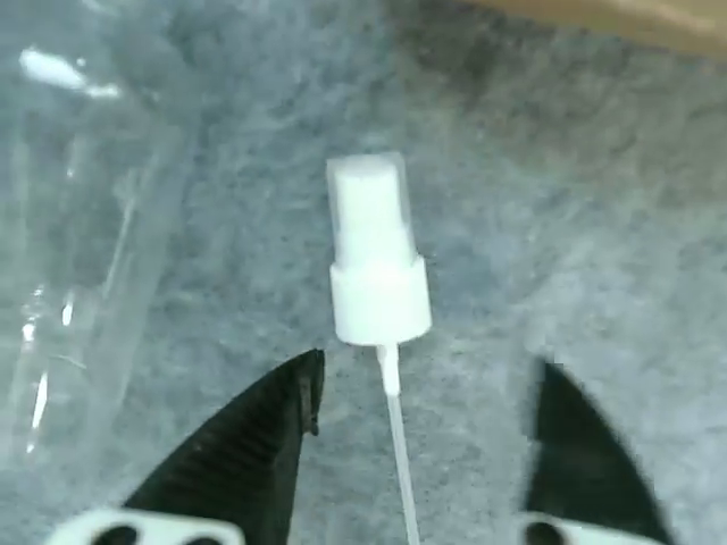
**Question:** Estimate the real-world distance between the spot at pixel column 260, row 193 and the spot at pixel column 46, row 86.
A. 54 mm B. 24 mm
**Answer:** A.

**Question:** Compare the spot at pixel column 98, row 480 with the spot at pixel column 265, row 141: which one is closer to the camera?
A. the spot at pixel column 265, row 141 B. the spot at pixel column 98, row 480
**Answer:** A.

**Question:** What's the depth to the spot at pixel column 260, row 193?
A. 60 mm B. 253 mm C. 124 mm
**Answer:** C.

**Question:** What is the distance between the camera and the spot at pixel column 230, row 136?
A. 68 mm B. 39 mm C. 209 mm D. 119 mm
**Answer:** D.

